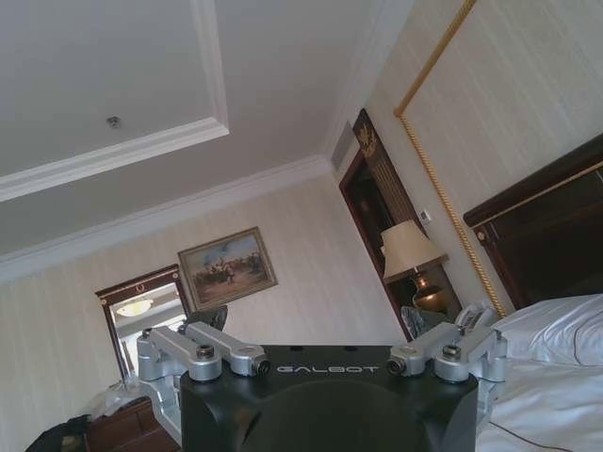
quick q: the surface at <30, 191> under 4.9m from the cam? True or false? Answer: True
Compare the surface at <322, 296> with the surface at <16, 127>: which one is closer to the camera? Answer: surface at <16, 127>
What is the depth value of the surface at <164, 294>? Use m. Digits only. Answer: 3.39
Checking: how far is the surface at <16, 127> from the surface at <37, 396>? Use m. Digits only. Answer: 2.30
